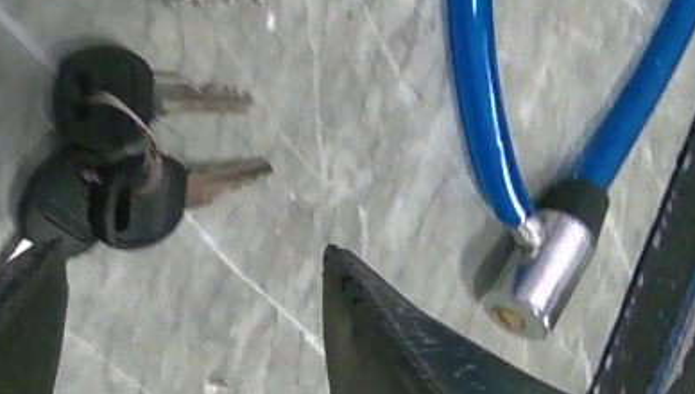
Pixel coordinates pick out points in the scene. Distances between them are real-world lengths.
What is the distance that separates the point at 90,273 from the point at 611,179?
211mm

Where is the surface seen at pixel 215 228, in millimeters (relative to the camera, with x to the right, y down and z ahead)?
(-34, 8, 197)

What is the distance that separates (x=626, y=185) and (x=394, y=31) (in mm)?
169

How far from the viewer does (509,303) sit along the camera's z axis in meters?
0.272

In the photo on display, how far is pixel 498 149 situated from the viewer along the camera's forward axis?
257mm

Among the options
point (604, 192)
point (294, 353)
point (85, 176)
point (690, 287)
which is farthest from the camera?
point (690, 287)

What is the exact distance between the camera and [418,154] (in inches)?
9.73

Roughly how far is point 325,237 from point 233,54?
0.065 meters

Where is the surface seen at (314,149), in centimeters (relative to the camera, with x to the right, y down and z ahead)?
(-1.0, -1.3, 21.4)

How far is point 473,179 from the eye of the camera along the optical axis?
0.890 ft

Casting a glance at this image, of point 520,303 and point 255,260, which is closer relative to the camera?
point 255,260

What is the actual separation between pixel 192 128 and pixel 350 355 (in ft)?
0.282

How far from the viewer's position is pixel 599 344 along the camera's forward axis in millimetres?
375

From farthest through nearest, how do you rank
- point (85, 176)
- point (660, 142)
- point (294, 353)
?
point (660, 142)
point (294, 353)
point (85, 176)

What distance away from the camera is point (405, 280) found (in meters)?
0.260

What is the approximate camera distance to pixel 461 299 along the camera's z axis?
285 millimetres

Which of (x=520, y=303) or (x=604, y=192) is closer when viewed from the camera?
(x=520, y=303)

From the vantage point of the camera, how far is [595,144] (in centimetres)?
31.4

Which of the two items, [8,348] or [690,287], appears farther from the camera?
[690,287]

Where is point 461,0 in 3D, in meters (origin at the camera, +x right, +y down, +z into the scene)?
(0.032, -0.058, 0.232)

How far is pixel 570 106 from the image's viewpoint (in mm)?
302

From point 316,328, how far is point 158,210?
0.260 feet
